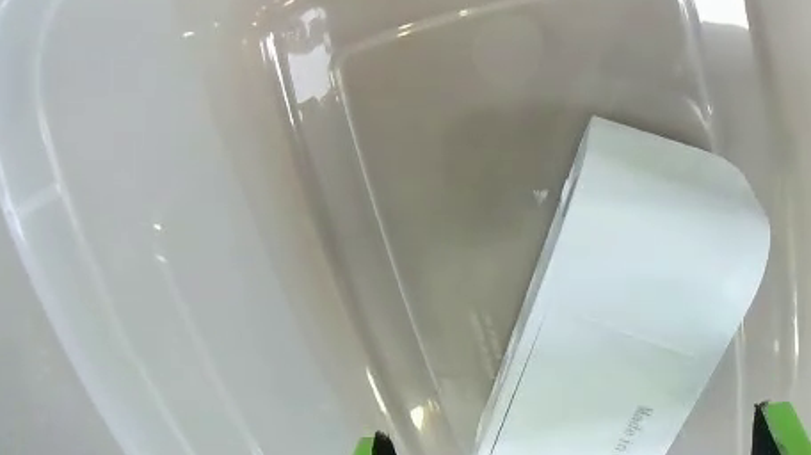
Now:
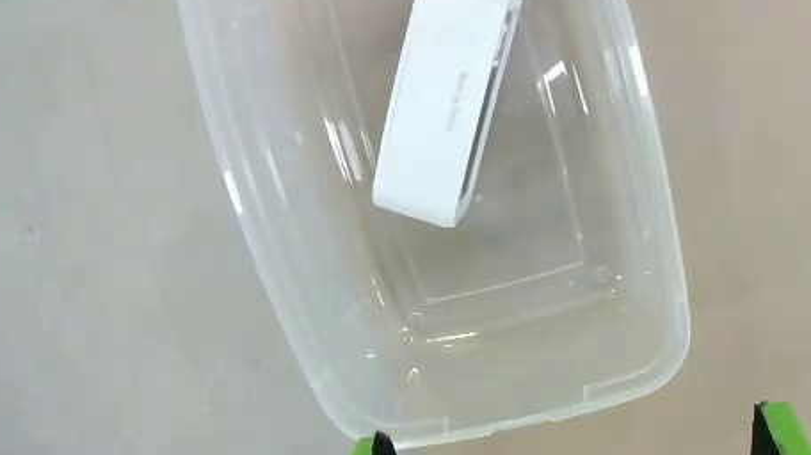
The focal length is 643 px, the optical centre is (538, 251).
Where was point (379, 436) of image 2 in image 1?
on the gripper
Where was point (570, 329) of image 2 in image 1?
out of view
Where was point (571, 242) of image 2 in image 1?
out of view
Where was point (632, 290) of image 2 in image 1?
out of view
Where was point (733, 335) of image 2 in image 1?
out of view
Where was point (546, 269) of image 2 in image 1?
out of view
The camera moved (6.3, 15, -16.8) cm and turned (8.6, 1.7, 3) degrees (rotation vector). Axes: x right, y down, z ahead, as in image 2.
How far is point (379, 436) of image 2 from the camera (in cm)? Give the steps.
Same point in image 1: it moves with the camera, so can't triangulate
Depth ≈ 14.1 cm
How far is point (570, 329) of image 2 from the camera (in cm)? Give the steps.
Same point in image 1: out of view, so can't triangulate
Depth ≈ 43.6 cm
